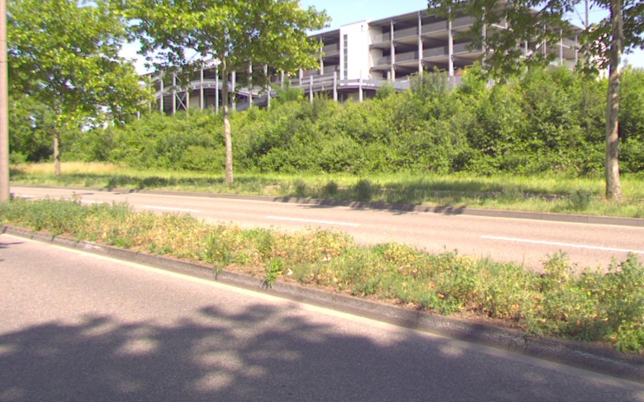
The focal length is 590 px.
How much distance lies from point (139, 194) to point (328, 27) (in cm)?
1052

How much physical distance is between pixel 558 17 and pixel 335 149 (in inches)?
837

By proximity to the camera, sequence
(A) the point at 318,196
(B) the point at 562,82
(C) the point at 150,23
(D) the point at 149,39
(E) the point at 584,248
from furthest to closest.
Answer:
(B) the point at 562,82 > (D) the point at 149,39 > (C) the point at 150,23 > (A) the point at 318,196 > (E) the point at 584,248

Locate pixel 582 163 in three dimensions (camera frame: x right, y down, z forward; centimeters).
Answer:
(1129, -155, 2449)

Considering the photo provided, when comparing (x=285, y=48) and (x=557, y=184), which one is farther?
(x=285, y=48)

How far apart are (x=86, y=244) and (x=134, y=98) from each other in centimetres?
2758

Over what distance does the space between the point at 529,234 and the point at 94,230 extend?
7.58 m

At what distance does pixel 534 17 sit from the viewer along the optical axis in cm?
1482

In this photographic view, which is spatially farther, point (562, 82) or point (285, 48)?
point (562, 82)

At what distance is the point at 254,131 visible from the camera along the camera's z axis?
50.9m

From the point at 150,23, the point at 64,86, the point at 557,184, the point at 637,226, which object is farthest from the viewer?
the point at 64,86

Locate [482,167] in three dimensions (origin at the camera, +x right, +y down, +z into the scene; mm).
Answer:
(7776, -1592, 27929)

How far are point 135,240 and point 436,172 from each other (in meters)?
22.6

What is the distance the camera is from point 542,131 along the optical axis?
2734 centimetres

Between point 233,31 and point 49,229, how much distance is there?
14584 millimetres

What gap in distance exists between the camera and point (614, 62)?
13.0m

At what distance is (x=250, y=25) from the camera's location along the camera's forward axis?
2277cm

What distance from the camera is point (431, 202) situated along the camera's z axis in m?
15.5

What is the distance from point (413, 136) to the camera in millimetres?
34366

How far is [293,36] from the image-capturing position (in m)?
22.7

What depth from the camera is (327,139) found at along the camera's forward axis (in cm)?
4000

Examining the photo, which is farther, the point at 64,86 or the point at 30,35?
the point at 64,86

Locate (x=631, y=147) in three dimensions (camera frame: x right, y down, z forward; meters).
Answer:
(12.73, -2.08, 23.04)
